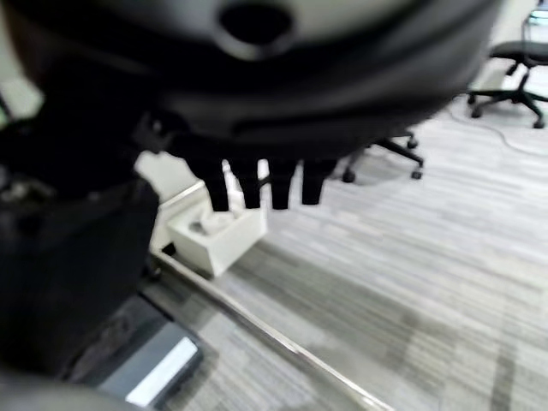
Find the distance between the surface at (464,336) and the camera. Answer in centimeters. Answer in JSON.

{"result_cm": 57.6}

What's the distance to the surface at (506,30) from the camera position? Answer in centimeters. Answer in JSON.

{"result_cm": 140.8}

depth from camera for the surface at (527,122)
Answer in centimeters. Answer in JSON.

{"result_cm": 131.0}

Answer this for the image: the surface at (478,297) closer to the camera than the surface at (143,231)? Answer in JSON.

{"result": false}

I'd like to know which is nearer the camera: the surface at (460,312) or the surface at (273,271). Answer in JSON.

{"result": "surface at (460,312)"}

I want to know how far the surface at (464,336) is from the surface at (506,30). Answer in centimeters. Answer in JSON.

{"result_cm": 174.0}

